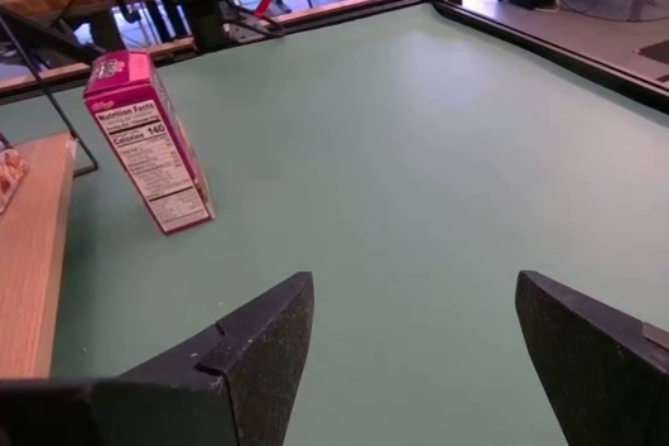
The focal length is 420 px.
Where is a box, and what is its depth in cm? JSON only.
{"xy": [129, 105], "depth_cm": 27.7}
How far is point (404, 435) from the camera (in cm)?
21.4
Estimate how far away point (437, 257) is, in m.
0.302
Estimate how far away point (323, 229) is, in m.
0.335
